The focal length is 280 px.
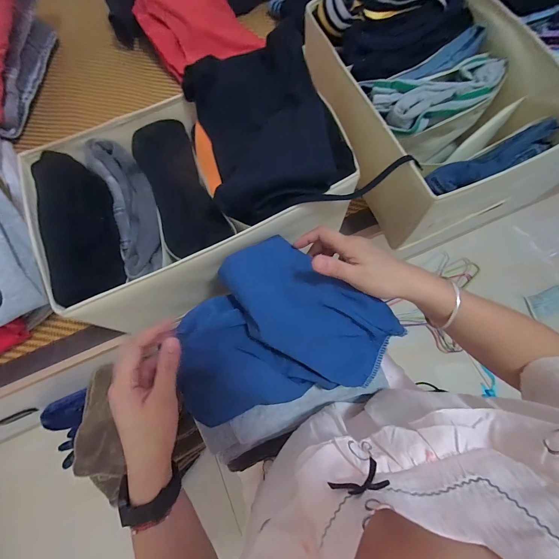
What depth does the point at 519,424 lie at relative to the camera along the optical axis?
0.784 ft

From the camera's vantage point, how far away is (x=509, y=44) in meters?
0.421

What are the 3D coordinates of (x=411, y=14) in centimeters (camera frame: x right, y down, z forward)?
(21.9, -44.1, 47.1)

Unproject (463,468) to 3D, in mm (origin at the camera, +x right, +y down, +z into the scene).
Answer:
(144, 148, 222)

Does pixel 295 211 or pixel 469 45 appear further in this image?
pixel 469 45

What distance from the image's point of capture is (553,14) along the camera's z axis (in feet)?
1.805

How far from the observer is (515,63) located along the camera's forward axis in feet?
1.384

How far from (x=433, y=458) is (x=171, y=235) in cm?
38.1

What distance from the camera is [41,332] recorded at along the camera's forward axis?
0.499 metres

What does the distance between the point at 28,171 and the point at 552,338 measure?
688 mm

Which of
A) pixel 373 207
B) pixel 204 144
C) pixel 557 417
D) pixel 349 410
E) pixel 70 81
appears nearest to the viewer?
pixel 557 417

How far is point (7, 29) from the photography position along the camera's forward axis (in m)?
0.549

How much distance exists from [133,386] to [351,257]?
25.0 cm

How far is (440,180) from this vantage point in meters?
0.366

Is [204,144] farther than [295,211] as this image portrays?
Yes

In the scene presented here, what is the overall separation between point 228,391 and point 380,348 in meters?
0.185

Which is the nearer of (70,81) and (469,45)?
(469,45)

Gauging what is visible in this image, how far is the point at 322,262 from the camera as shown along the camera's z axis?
0.955 ft

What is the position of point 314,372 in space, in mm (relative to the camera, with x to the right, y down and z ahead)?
(42, 112, 340)

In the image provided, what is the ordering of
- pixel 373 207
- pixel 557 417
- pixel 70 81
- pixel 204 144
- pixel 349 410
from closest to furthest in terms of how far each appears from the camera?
1. pixel 557 417
2. pixel 349 410
3. pixel 204 144
4. pixel 373 207
5. pixel 70 81

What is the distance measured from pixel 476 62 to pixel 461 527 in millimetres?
611

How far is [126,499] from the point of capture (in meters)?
0.245

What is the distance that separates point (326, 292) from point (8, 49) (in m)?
0.796
